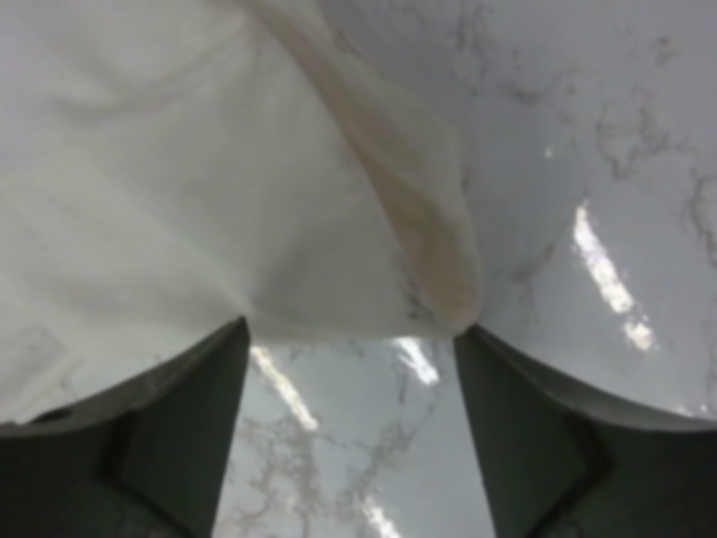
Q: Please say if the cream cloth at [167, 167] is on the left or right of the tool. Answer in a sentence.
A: I'm going with left.
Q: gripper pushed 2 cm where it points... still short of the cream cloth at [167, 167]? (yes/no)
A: Yes
